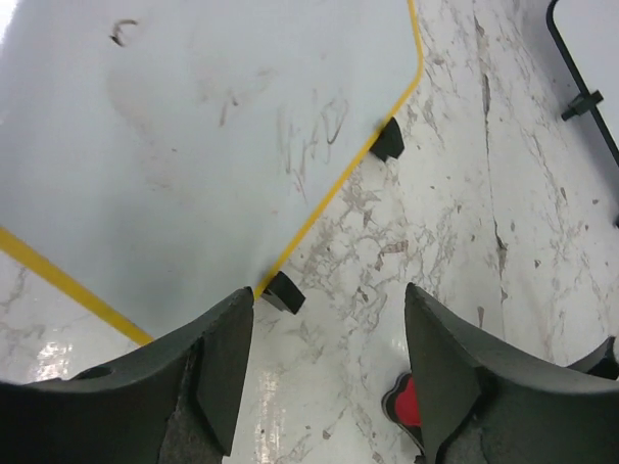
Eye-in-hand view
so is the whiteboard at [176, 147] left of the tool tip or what yep
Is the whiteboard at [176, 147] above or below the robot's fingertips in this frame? above
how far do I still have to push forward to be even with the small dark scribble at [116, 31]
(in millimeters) 85 mm
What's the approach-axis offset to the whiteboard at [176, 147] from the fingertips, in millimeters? 73 mm
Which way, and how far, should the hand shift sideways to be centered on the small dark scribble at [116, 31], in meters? 0.084 m to the left
